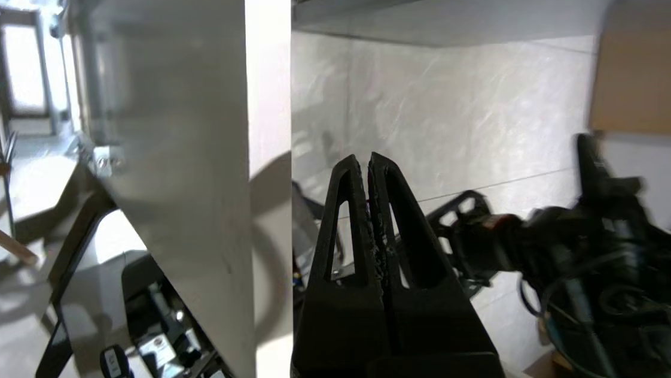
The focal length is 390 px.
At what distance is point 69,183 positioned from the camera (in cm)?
74.4

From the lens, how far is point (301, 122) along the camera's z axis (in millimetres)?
1086

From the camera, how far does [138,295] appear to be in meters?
0.622

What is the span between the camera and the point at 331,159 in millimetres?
1179

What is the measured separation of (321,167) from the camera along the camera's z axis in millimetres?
1170

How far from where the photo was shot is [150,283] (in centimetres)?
62.7

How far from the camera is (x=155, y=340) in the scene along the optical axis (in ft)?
2.094

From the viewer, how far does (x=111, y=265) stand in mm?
604

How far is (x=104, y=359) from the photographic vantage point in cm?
45.8
